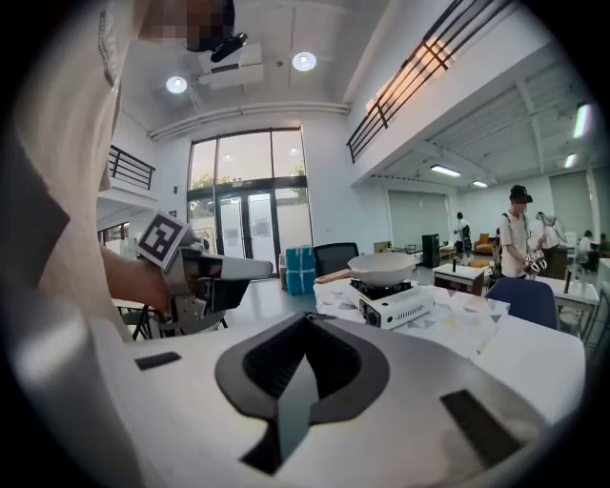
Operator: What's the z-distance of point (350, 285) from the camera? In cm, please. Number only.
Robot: 67.2
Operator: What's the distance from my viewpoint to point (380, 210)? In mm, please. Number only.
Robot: 3951
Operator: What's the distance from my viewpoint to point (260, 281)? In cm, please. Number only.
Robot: 381.7
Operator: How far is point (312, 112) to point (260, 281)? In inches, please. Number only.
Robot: 211.0
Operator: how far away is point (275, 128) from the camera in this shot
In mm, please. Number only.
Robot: 3796
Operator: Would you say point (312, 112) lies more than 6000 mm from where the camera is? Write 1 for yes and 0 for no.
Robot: 0
